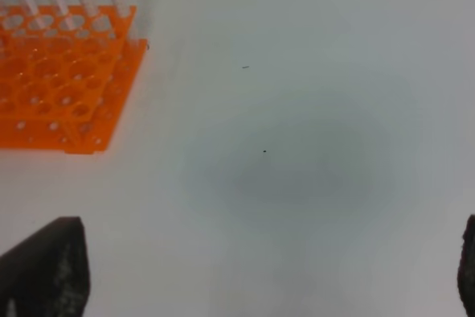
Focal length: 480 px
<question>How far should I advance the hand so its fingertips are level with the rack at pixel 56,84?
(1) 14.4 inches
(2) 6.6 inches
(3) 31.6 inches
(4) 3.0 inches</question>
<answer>1</answer>
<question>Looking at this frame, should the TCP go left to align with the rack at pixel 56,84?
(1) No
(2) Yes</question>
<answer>2</answer>
